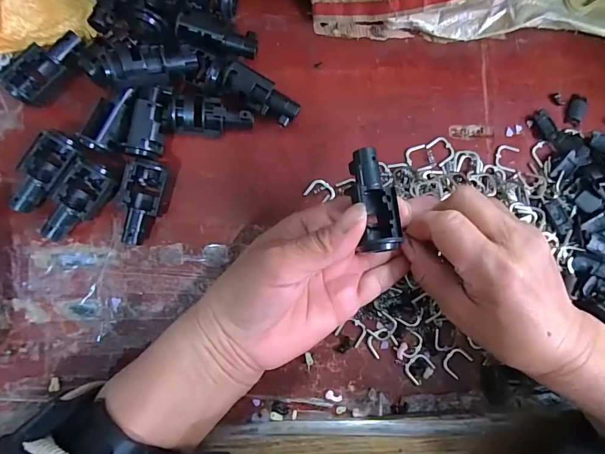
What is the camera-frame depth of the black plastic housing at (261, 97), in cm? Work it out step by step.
Opposite edges: (212, 64), (298, 113)
Real size across the line of sight ~ 6.6 cm
Apparent size = sqrt((298 - 212)**2 + (113 - 64)**2) = 99 px
Focal length ~ 390 px
Depth = focal length * real size / apparent size = 390 * 6.6 / 99 = 26.0 cm
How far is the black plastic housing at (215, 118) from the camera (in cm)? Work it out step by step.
Opposite edges: (169, 112), (253, 122)
Real size across the line of sight ~ 5.6 cm
Apparent size = sqrt((253 - 169)**2 + (122 - 112)**2) = 85 px
Depth = focal length * real size / apparent size = 390 * 5.6 / 85 = 25.7 cm
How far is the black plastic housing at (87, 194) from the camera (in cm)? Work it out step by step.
Opposite edges: (103, 163), (50, 240)
Real size across the line of sight ~ 5.9 cm
Apparent size = sqrt((103 - 50)**2 + (240 - 163)**2) = 93 px
Depth = focal length * real size / apparent size = 390 * 5.9 / 93 = 24.7 cm
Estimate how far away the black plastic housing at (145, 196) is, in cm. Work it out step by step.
Opposite edges: (148, 159), (133, 245)
Real size across the line of sight ~ 5.6 cm
Apparent size = sqrt((148 - 133)**2 + (245 - 159)**2) = 87 px
Depth = focal length * real size / apparent size = 390 * 5.6 / 87 = 25.1 cm
